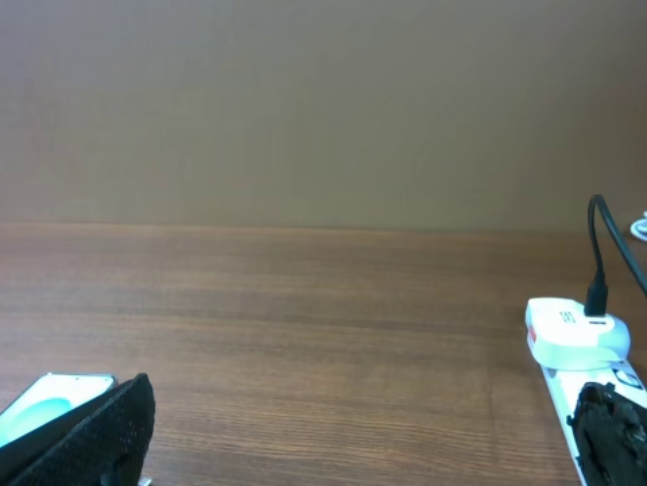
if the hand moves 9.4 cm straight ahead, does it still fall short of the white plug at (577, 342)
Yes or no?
Yes
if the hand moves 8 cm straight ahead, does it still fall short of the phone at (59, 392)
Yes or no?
Yes
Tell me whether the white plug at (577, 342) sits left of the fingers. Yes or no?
No
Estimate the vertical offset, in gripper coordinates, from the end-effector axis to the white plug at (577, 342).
Shift 13.3 cm down.
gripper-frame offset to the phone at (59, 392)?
Move the gripper 24.4 cm to the left, 18.1 cm down and 19.0 cm forward.
